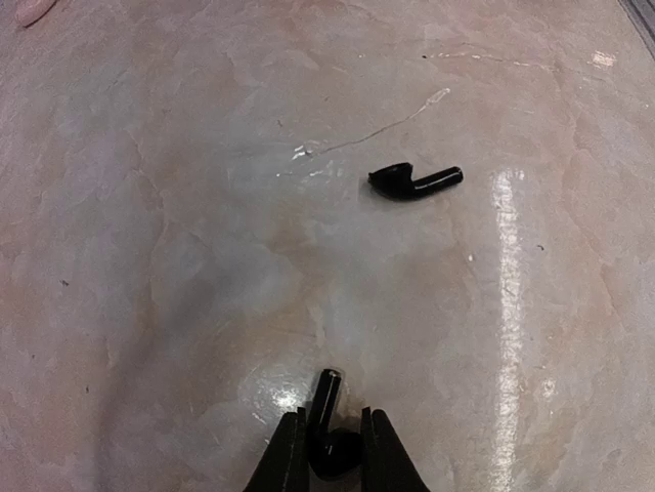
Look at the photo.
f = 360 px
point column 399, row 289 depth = 0.112 meters
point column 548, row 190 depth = 0.117 meters
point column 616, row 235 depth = 0.109 meters
